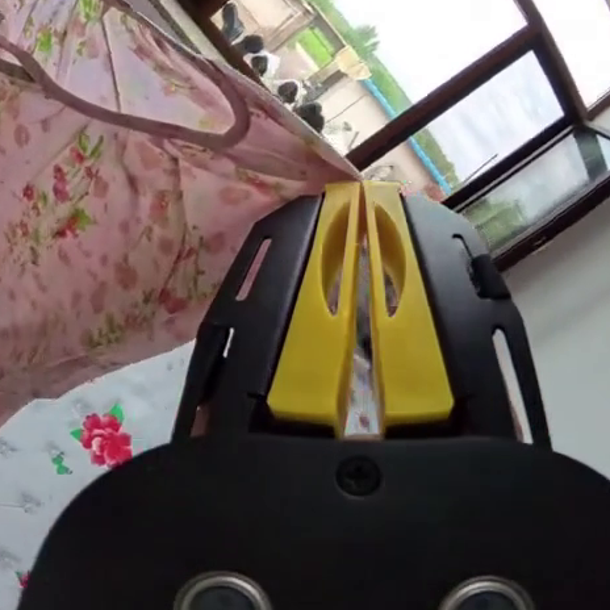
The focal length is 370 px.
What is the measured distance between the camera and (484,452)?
2.08 inches

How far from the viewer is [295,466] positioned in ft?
0.183

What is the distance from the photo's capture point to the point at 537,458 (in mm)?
50

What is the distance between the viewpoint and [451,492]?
0.050 metres

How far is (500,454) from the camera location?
0.171 feet

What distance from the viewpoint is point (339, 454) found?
56 mm

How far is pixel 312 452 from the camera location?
2.25 inches

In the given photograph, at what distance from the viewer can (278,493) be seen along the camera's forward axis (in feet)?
0.176

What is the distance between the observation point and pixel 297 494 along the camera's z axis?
0.175 ft
